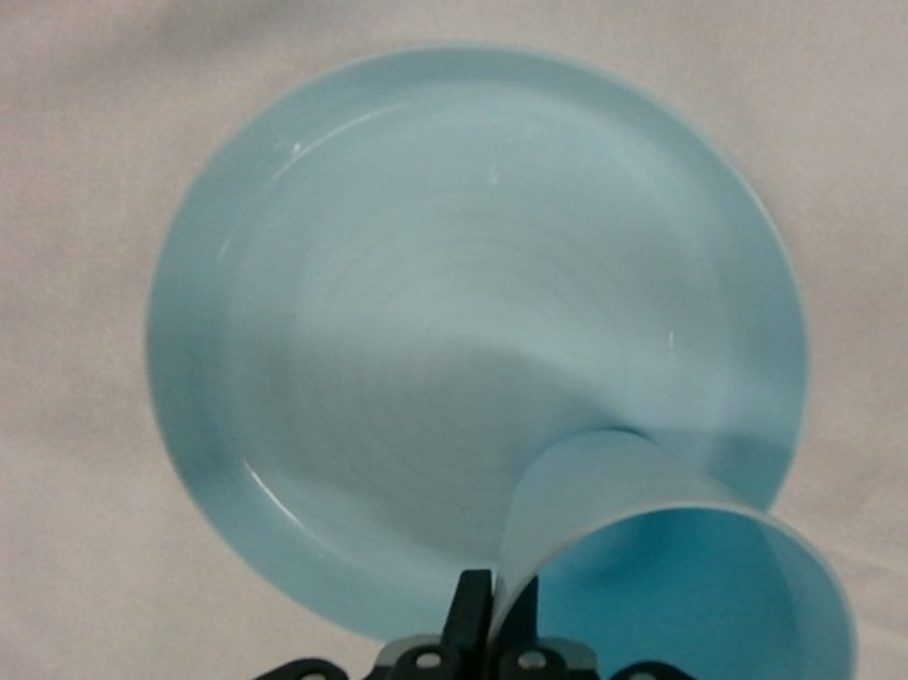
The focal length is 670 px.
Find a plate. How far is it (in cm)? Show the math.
Pixel: (466, 256)
Opposite edges: (161, 429), (764, 212)
Apparent size = sqrt((764 - 161)^2 + (429 - 212)^2) = 641 px
Real size: about 19.1 cm
Depth = focal length * real size / apparent size = 670 * 19.1 / 641 = 20.0 cm
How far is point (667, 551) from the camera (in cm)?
20.3
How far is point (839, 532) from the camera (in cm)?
22.4
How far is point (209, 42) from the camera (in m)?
0.171
